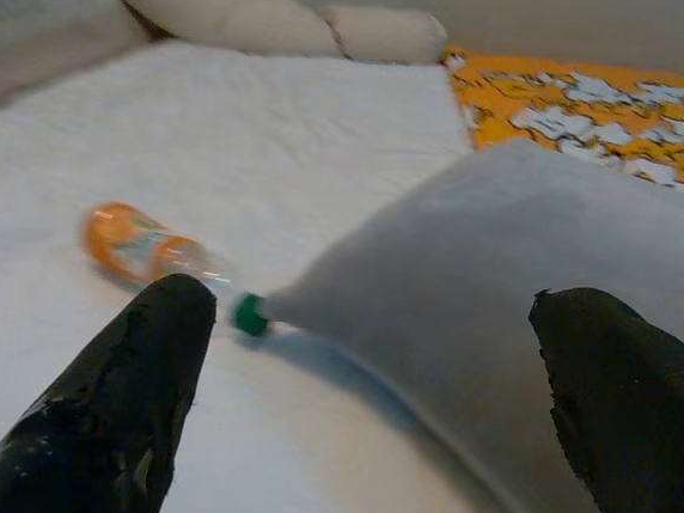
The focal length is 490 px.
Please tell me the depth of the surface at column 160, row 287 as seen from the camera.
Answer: around 89 millimetres
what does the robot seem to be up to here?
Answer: it seems to be reaching in to pick up or move something on the bed-like surface, maybe the pillow or the bottle.
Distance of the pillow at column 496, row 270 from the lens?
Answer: around 239 millimetres
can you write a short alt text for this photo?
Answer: a gripper's two dark fingers over a white surface with a plastic bottle and a grey pillow.
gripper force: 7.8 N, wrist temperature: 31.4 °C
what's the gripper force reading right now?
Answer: 7.8 N
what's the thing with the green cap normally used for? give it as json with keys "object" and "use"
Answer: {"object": "bottle", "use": "holding a drink or other liquid"}
